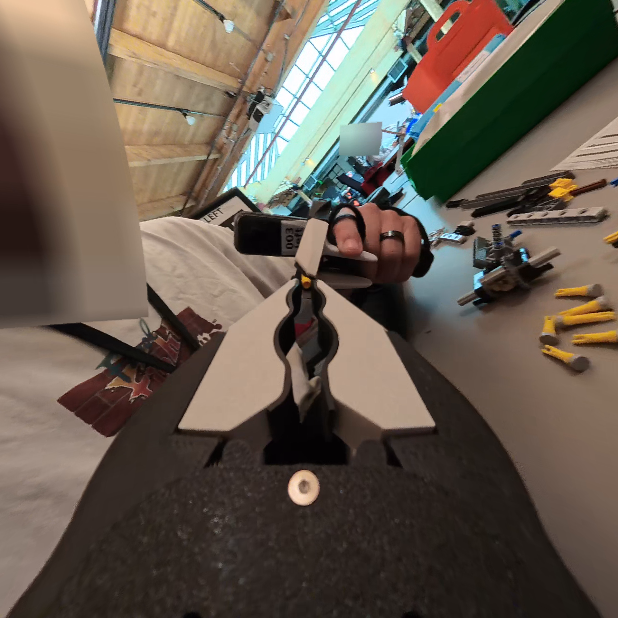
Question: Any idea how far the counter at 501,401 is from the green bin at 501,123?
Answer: 45.7 centimetres

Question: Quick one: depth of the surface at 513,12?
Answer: 392.0 centimetres

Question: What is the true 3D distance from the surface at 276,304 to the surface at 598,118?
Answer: 41.6 centimetres

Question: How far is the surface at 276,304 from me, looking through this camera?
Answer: 11.1 centimetres

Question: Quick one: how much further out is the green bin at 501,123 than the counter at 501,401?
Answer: 24.7 centimetres

